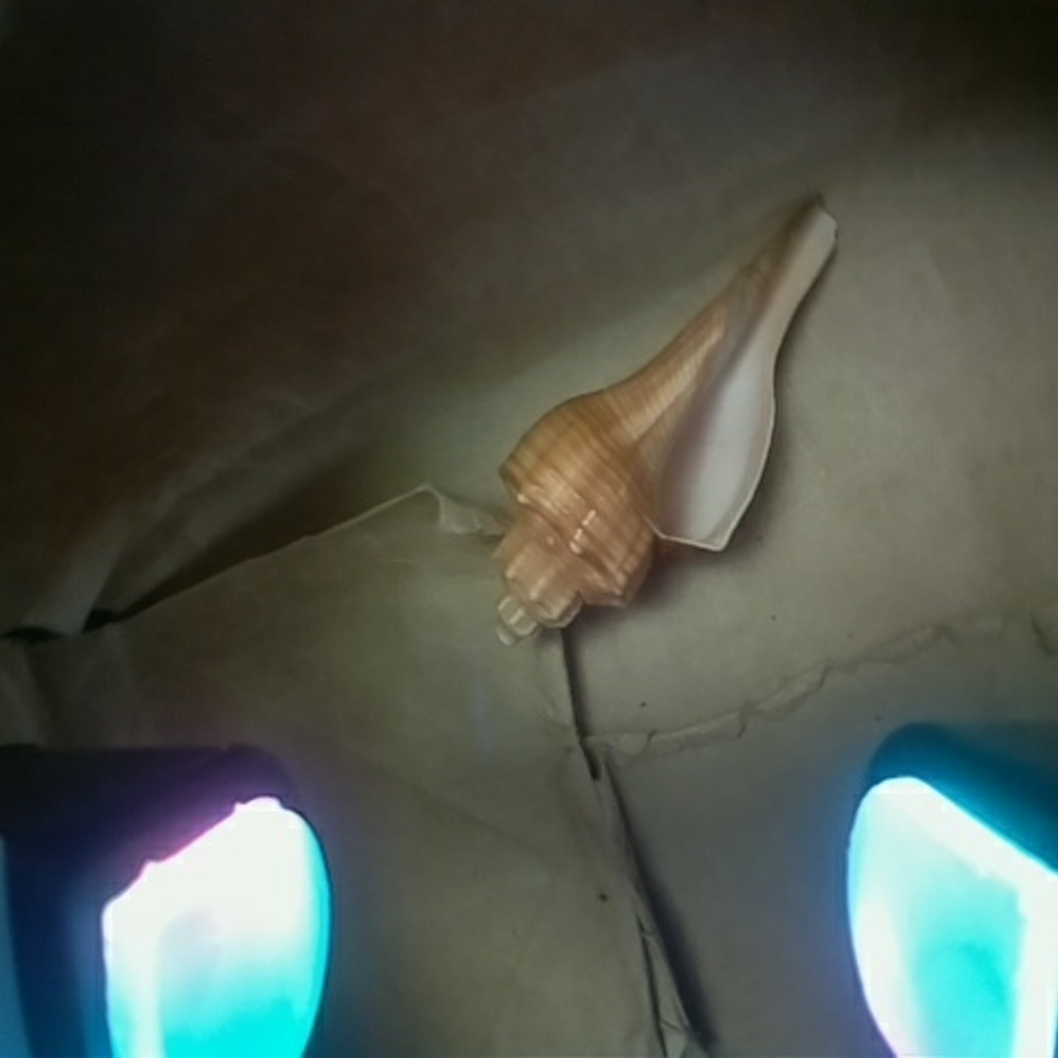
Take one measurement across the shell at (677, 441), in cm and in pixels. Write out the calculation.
Physical size ≈ 2.7 cm
Opposite edges: (628, 379), (739, 519)
Apparent size = sqrt((739 - 628)^2 + (519 - 379)^2) = 179 px
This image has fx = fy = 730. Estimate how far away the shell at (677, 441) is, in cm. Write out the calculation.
Distance = focal length * physical size / apparent size = 730 * 2.7 / 179 = 11.0 cm
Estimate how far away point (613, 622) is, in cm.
12.8
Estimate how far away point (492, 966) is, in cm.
12.9
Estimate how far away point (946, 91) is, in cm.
11.1
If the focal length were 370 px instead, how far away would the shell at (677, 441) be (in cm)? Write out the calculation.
Distance = focal length * physical size / apparent size = 370 * 2.7 / 179 = 5.6 cm
